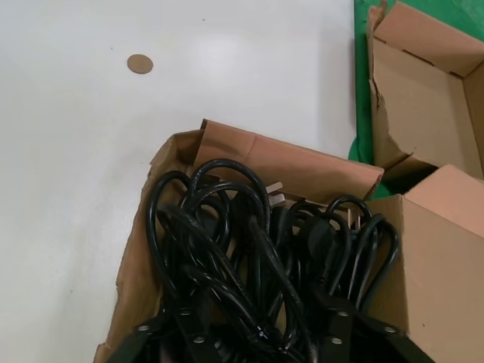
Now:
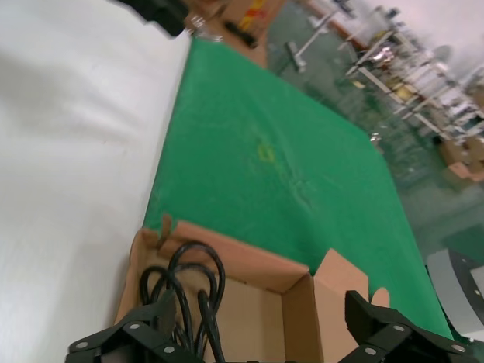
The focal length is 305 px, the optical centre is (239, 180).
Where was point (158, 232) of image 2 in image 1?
[379, 10]
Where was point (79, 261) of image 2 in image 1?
[324, 36]
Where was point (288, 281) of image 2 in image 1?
[472, 63]
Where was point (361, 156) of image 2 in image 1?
out of view
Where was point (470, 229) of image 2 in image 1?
out of view
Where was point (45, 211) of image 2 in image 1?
[297, 8]
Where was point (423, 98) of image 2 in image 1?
out of view
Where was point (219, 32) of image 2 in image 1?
out of view
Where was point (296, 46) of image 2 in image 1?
out of view
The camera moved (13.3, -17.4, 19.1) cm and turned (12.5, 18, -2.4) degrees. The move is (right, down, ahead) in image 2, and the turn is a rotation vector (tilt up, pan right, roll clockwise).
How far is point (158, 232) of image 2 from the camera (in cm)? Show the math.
Same point in image 1: (379, 10)
Lens distortion: small
With the camera's turn undone = (379, 10) rotated by (-12.5, -18, 2.4) degrees = (272, 102)
Shift in y = 102 - 232 = -130 px
Pixels from centre = 102 - 180 = -78 px
Depth = (focal length · move down - pixels from centre · move ahead) / shift = (305 · (-17.4) - (-78) · 19.1) / (-130) = (-5307 - (-1489.8)) / (-130) = -3817.2 / (-130) = 29.4 cm
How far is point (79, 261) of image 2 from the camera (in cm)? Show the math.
Same point in image 1: (324, 36)
Lens distortion: small
With the camera's turn undone = (324, 36) rotated by (-12.5, -18, 2.4) degrees = (227, 116)
Shift in x = 227 - 79 = 148 px
Pixels from centre = 227 - 239 = -12 px
Depth = (focal length · move right - pixels from centre · move ahead) / shift = (305 · 13.3 - (-12) · 19.1) / 148 = (4056.5 - (-229.2)) / 148 = 4285.7 / 148 = 29.0 cm
